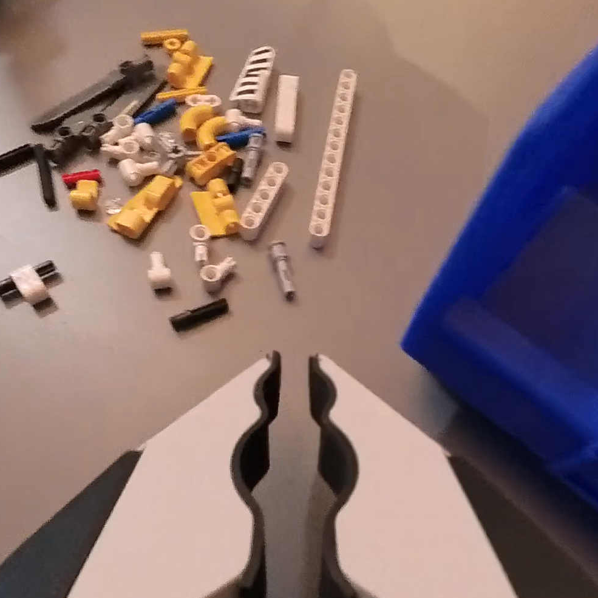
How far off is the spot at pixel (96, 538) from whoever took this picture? 0.070m
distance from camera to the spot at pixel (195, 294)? 0.201m
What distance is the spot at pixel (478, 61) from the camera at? 0.299m
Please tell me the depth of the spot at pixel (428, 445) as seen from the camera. 0.093m
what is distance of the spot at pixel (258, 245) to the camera 0.218m
